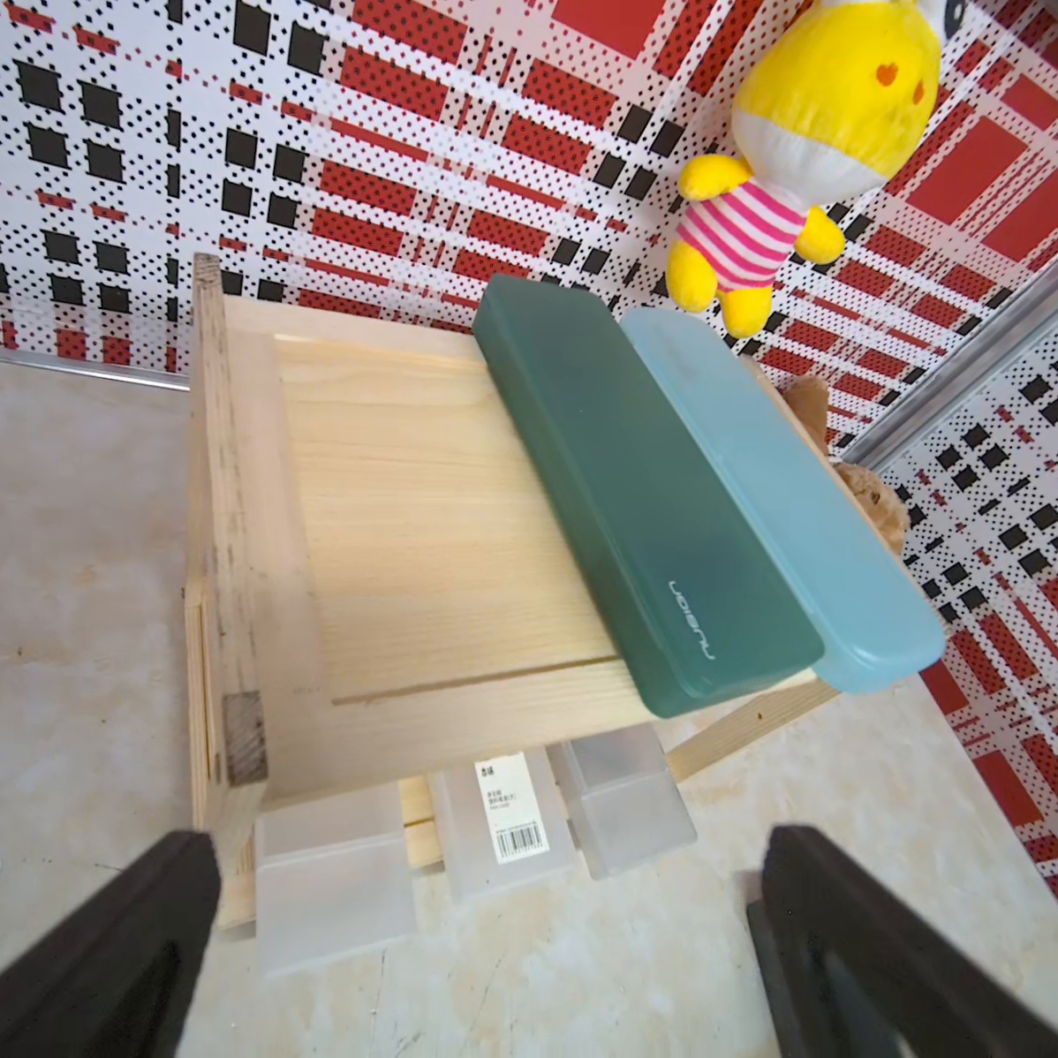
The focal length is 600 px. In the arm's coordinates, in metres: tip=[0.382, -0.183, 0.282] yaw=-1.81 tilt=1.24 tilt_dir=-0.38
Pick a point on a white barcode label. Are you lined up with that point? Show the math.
White barcode label: pixel (505, 780)
Going straight down, the gripper lands at: (264, 1023)
Gap right in the picture ≈ 0.103 m
Gap up in the picture ≈ 0.103 m
Picture right, in the arm's axes = (cos(yaw), sin(yaw)) = (cos(-1.81), sin(-1.81)) = (-0.237, -0.972)
Picture up, in the arm's axes = (-sin(yaw), cos(yaw)) = (0.972, -0.237)
Move = gap right * picture right + gap up * picture up = 0.103 * (-0.237, -0.972) + 0.103 * (0.972, -0.237) = (0.076, -0.125) m
Goal = tip + move = (0.382, -0.183) + (0.076, -0.125) = (0.458, -0.308) m
Distance to move = sqrt(0.076^2 + (-0.125)^2) = 0.146 m
Lined up (within 0.02 m)? 0.146 >= 0.02, so no
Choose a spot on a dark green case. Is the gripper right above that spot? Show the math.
Dark green case: pixel (711, 629)
Going straight down, the gripper lands at: (264, 1023)
Gap right in the picture ≈ 0.095 m
Gap up in the picture ≈ 0.084 m
Picture right, in the arm's axes = (cos(yaw), sin(yaw)) = (cos(-1.81), sin(-1.81)) = (-0.237, -0.972)
Picture up, in the arm's axes = (-sin(yaw), cos(yaw)) = (0.972, -0.237)
Move = gap right * picture right + gap up * picture up = 0.095 * (-0.237, -0.972) + 0.084 * (0.972, -0.237) = (0.059, -0.112) m
Goal = tip + move = (0.382, -0.183) + (0.059, -0.112) = (0.441, -0.295) m
Distance to move = sqrt(0.059^2 + (-0.112)^2) = 0.127 m
Lined up (within 0.02 m)? 0.127 >= 0.02, so no
